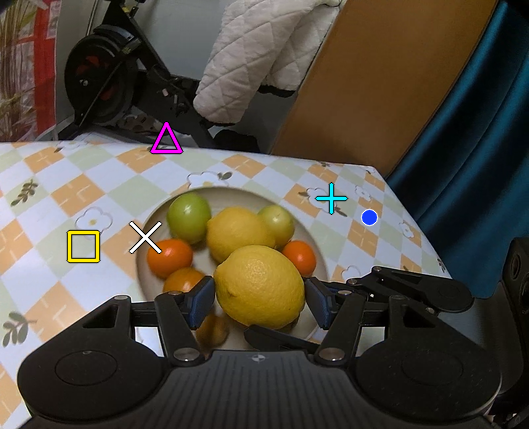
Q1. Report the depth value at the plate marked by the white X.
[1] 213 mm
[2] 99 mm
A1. [1] 213 mm

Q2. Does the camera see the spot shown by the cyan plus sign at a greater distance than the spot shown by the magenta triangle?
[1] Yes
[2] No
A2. [2] No

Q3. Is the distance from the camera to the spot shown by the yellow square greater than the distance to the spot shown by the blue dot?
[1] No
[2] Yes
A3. [1] No

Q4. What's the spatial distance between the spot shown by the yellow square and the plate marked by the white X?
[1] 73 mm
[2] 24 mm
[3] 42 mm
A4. [1] 73 mm

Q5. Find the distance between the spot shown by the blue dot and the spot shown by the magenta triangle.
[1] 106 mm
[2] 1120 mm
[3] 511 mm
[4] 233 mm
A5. [2] 1120 mm

